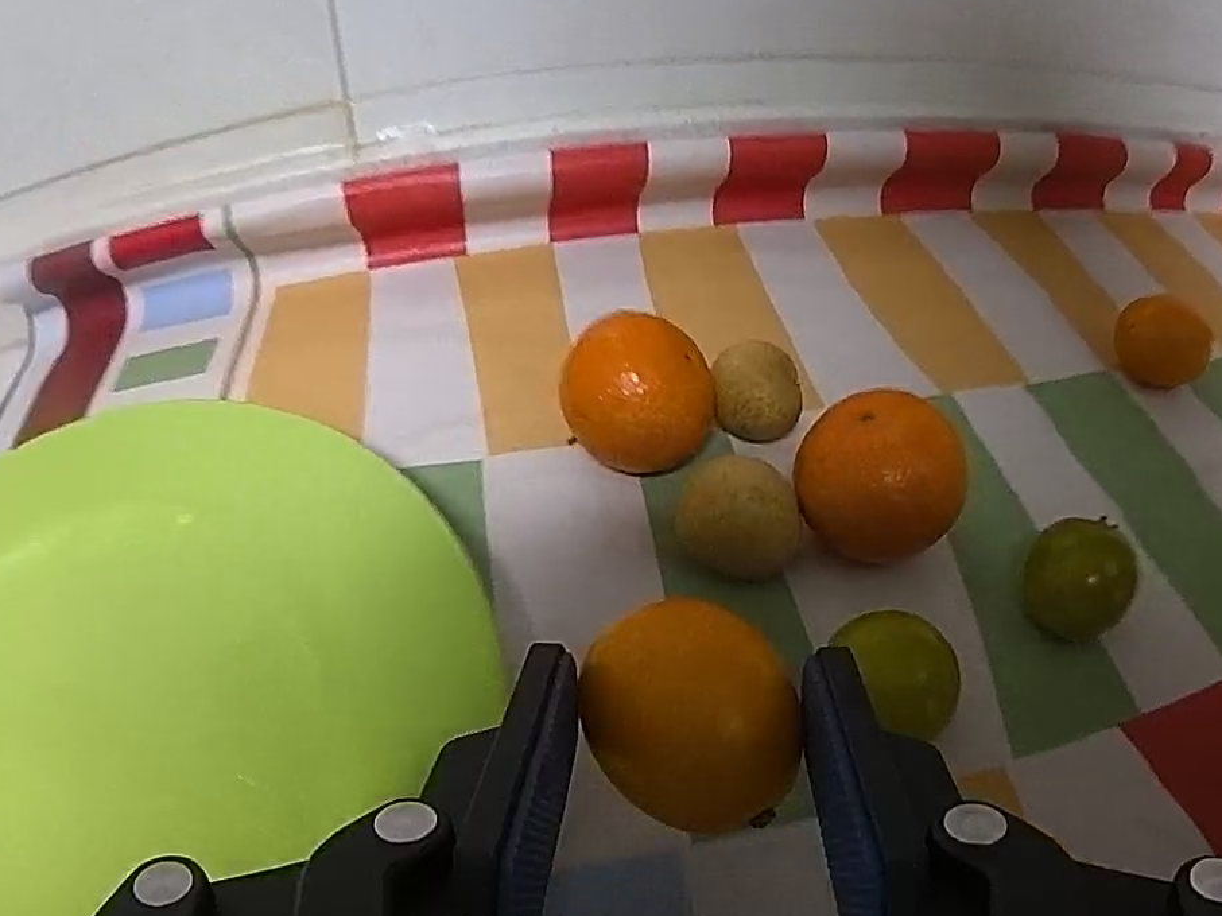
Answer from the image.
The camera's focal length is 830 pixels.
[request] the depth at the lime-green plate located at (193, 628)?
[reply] 17.2 centimetres
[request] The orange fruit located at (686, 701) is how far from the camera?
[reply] 11.6 centimetres
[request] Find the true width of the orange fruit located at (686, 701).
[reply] 3.2 centimetres
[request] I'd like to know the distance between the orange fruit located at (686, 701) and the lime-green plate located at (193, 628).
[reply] 13.2 centimetres
